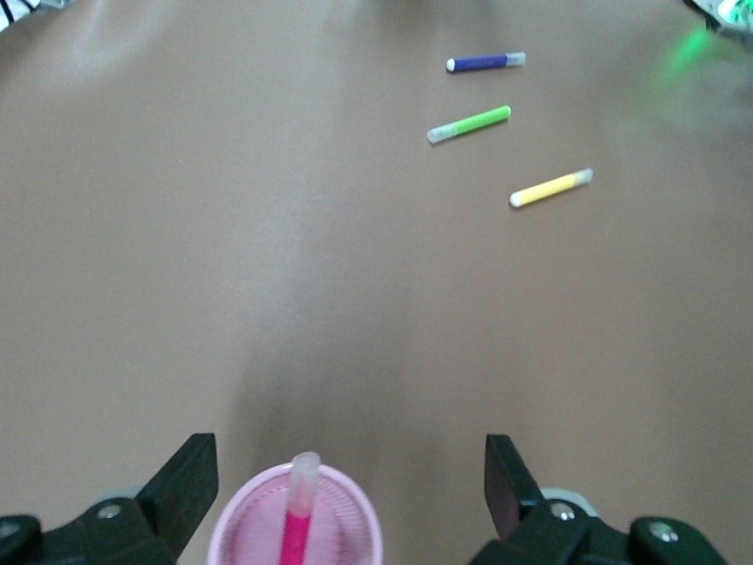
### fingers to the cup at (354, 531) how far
15.7 cm.

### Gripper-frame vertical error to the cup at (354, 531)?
Down by 10.4 cm.

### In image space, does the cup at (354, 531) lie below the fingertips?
Yes.

